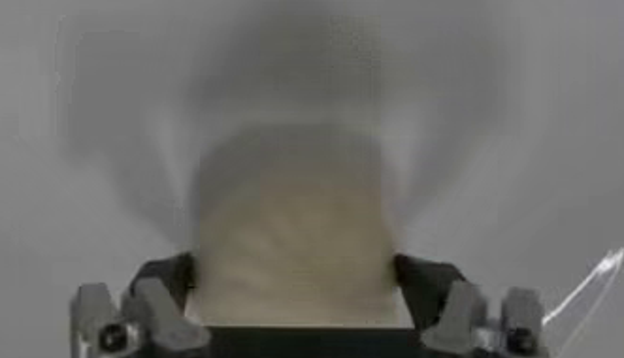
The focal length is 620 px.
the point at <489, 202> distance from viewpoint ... 10 inches
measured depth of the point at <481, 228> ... 10 inches
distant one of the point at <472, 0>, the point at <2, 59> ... the point at <472, 0>
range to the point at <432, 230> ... 10 inches
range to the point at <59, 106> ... 9 inches
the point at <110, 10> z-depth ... 9 inches
